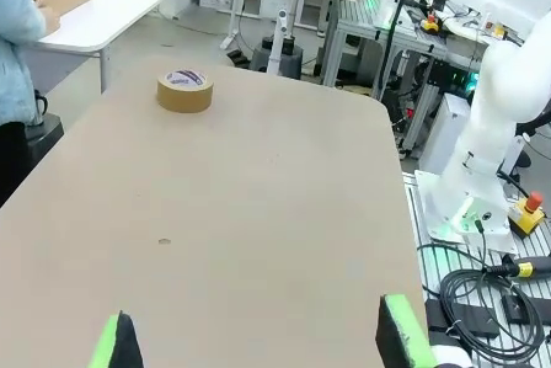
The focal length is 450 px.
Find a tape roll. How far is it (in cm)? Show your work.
Location: (185, 90)
Edge pixels: (156, 91), (212, 91)
Apparent size = 212 - 156 = 56 px
Physical size ≈ 10.7 cm
Depth = focal length × physical size / apparent size = 450 × 10.7 / 56 = 86.0 cm
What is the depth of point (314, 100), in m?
0.951
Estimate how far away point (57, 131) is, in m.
1.616
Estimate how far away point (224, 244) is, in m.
0.588
